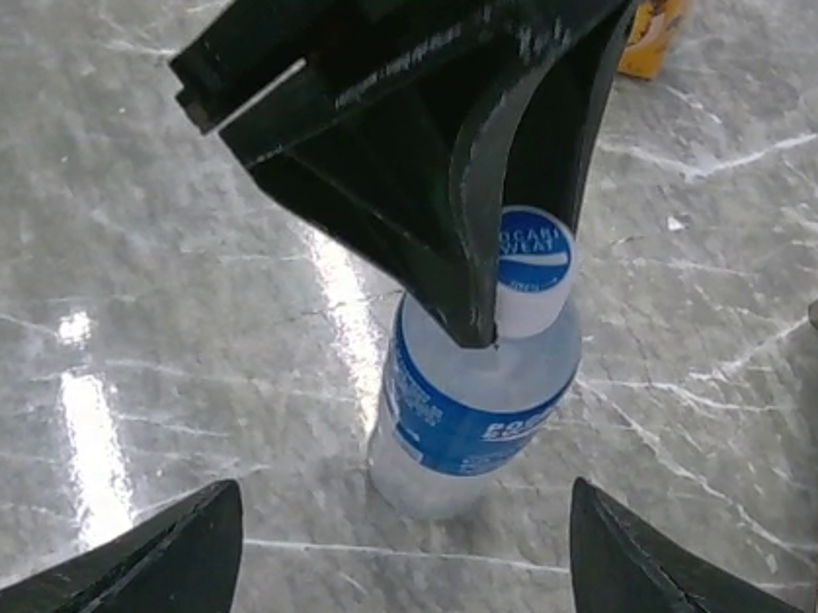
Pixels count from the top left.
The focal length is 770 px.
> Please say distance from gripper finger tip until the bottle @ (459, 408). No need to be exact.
Distance is 9 cm.
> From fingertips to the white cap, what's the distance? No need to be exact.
The white cap is 8 cm away.
